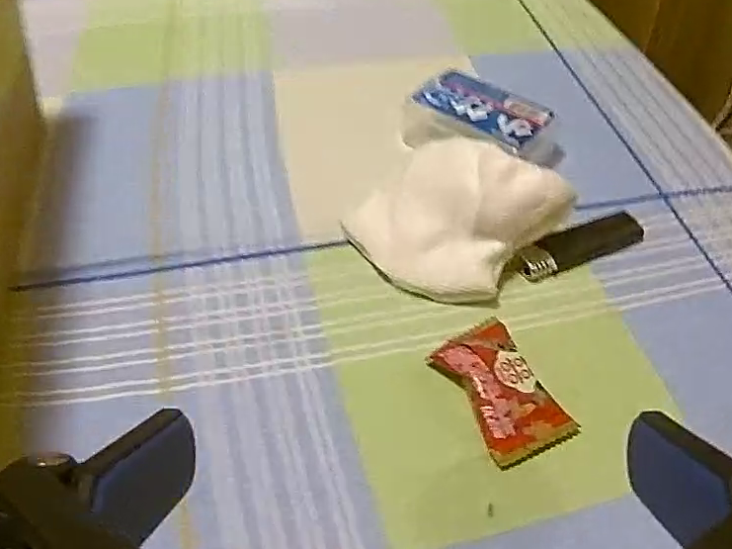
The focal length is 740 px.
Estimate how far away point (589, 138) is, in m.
0.477
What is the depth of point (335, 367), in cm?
32.9
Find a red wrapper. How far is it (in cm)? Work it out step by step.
Pixel: (523, 421)
Endpoints: (463, 334), (540, 450)
Apparent size = √((540 - 463)² + (450 - 334)²) = 139 px
Actual size ≈ 6.3 cm
Depth = focal length × actual size / apparent size = 740 × 6.3 / 139 = 33.5 cm
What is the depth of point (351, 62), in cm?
51.8
